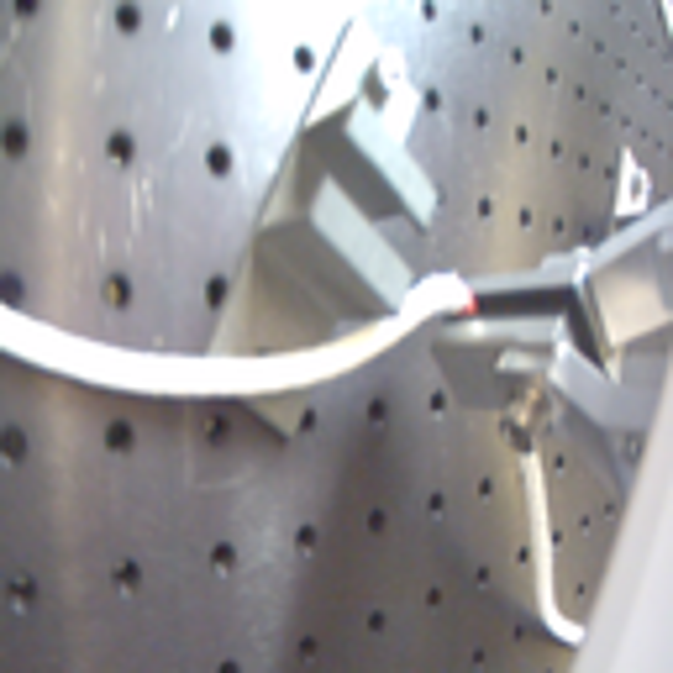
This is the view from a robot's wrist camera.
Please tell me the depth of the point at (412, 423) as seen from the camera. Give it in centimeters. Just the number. 16.7
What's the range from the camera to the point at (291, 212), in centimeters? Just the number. 13.6
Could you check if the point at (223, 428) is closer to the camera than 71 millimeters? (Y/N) N
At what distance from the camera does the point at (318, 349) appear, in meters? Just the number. 0.129
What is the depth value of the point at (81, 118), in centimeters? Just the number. 10.9
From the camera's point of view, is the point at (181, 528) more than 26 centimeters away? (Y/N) N
